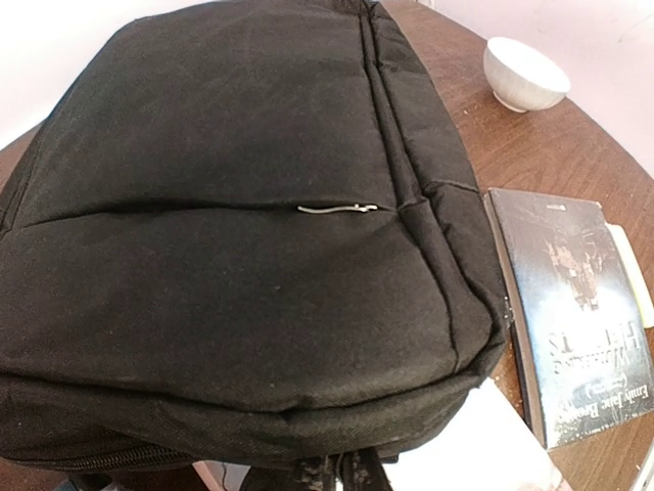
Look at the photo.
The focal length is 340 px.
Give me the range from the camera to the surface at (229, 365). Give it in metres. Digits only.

0.100

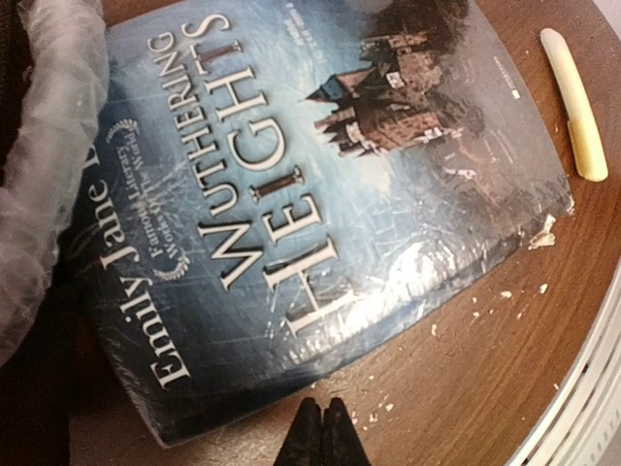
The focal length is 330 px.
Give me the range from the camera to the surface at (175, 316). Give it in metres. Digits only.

0.090

